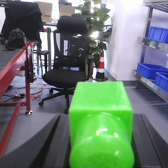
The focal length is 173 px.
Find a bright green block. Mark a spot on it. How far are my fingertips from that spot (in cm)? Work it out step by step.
Where the fingertips would meet: at (96, 119), depth ~ 12.0 cm
Bright green block: at (100, 101), depth ~ 9.4 cm
Forward = object depth - fingertip depth = 9.4 - 12.0 = -2.6 cm
Right of the fingertips ~ 0.2 cm
Down from the fingertips ~ -1.6 cm
Straight-line distance = sqrt(forward**2 + right**2 + down**2) = sqrt((-2.6)**2 + 0.2**2 + (-1.6)**2) = 3.1 cm
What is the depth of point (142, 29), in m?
2.624
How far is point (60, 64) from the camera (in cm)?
236.7
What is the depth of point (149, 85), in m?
2.350
